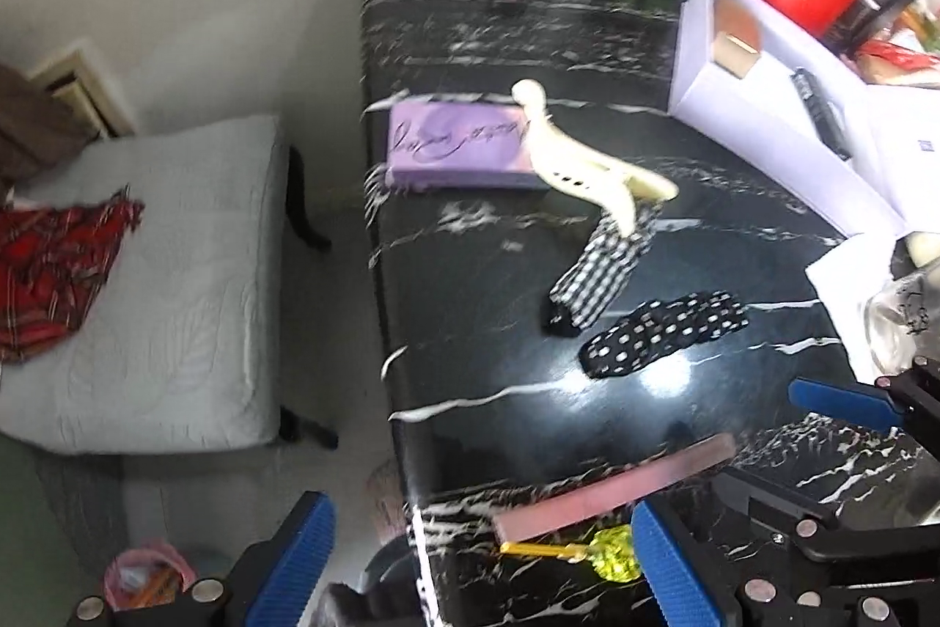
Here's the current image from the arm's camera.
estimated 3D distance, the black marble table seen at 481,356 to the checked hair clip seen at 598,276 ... 6.7 cm.
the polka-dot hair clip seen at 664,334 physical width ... 3.1 cm.
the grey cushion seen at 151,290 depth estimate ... 45.3 cm.
